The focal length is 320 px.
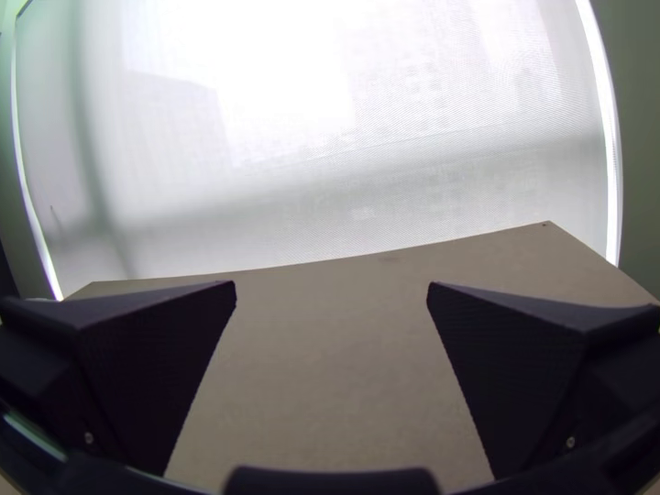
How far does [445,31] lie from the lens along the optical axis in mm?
481

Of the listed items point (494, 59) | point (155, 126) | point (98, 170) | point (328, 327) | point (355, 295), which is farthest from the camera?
point (98, 170)

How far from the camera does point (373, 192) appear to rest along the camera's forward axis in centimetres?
62.2

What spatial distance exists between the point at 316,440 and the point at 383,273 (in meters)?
0.304

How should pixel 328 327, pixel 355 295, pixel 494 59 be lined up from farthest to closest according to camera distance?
pixel 494 59
pixel 355 295
pixel 328 327

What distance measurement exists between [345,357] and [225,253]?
1.631 feet

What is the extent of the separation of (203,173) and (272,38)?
337 mm

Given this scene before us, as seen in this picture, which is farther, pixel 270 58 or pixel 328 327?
pixel 270 58

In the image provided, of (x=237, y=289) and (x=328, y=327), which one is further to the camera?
(x=237, y=289)

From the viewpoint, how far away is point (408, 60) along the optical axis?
0.516m

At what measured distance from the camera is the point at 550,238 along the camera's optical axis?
0.422 meters

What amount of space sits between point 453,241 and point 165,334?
1.740 ft

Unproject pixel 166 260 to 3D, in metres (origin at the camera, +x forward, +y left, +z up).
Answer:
(0.770, 0.440, -0.046)

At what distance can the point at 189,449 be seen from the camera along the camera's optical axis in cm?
21.5

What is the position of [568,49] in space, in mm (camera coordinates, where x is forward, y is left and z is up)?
(435, -530, 415)

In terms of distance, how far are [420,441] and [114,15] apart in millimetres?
1089

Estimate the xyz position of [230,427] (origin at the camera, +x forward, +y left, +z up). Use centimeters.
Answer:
(24.1, 8.8, -16.5)

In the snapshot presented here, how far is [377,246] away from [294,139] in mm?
279

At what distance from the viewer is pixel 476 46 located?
48.1 cm

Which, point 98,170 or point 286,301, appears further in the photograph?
point 98,170

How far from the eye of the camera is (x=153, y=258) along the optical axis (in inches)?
30.61

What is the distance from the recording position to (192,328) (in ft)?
0.263

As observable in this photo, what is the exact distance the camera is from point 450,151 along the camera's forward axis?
0.569m
